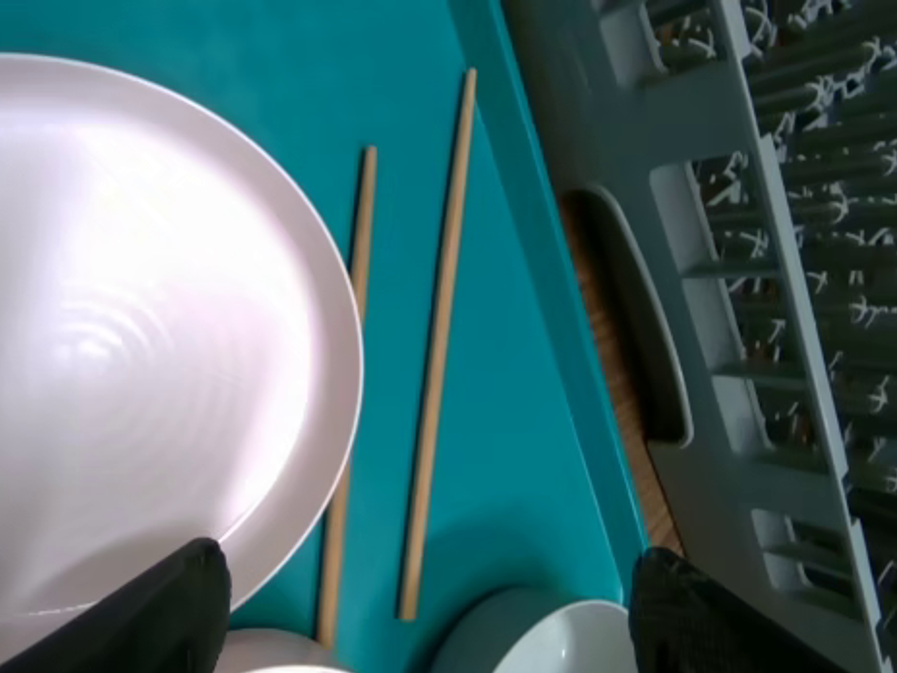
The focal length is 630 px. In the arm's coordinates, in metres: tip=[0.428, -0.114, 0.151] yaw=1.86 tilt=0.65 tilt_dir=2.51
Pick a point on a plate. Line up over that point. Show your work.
Plate: at (89, 341)
Going straight down, the gripper lands at: (209, 412)
Offset right in the image ≈ -0.037 m
Offset up in the image ≈ 0.026 m
Image right, in the arm's axes = (cos(yaw), sin(yaw)) = (cos(1.86), sin(1.86)) = (-0.285, 0.958)
Image up, in the arm's axes = (-sin(yaw), cos(yaw)) = (-0.958, -0.285)
Move = offset right × image right + offset up × image up = -0.037 × (-0.285, 0.958) + 0.026 × (-0.958, -0.285) = (-0.014, -0.043) m
Target = tip + move = (0.428, -0.114) + (-0.014, -0.043) = (0.414, -0.157) m
Distance to move = √((-0.014)² + (-0.043)²) = 0.045 m
Lined up to begin with (within 0.02 m)? 0.045 ≥ 0.02, so no
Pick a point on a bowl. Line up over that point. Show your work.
Bowl: at (519, 631)
Going straight down, the gripper lands at: (209, 412)
Offset right in the image ≈ 0.119 m
Offset up in the image ≈ -0.100 m
Image right, in the arm's axes = (cos(yaw), sin(yaw)) = (cos(1.86), sin(1.86)) = (-0.285, 0.958)
Image up, in the arm's axes = (-sin(yaw), cos(yaw)) = (-0.958, -0.285)
Move = offset right × image right + offset up × image up = 0.119 × (-0.285, 0.958) + (-0.100) × (-0.958, -0.285) = (0.062, 0.143) m
Target = tip + move = (0.428, -0.114) + (0.062, 0.143) = (0.490, 0.029) m
Distance to move = √(0.062² + 0.143²) = 0.156 m
Lined up to begin with (within 0.02 m)? 0.156 ≥ 0.02, so no
